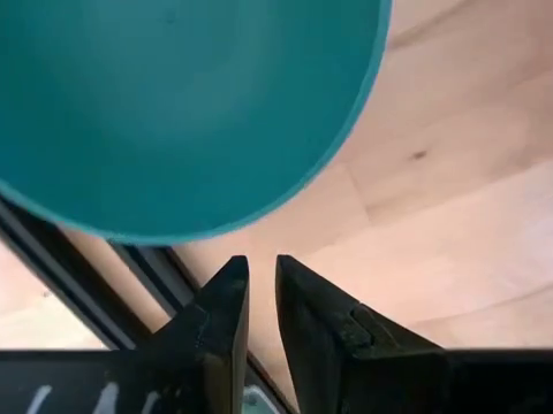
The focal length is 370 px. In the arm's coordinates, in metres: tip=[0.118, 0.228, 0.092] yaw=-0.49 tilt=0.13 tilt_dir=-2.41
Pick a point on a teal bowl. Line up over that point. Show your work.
Teal bowl: pixel (127, 104)
Spot straight below the gripper: (261, 164)
Offset right in the picture ≈ -0.064 m
Offset up in the picture ≈ 0.033 m
Picture right, in the arm's axes = (cos(yaw), sin(yaw)) = (cos(-0.49), sin(-0.49)) = (0.882, -0.471)
Picture up, in the arm's axes = (-sin(yaw), cos(yaw)) = (0.471, 0.882)
Move = offset right * picture right + offset up * picture up = -0.064 * (0.882, -0.471) + 0.033 * (0.471, 0.882) = (-0.041, 0.059) m
New position = tip + move = (0.118, 0.228) + (-0.041, 0.059) = (0.077, 0.287) m
Length of the move = sqrt((-0.041)^2 + 0.059^2) = 0.072 m
Lined up before the move (within 0.02 m)? 0.072 >= 0.02, so no
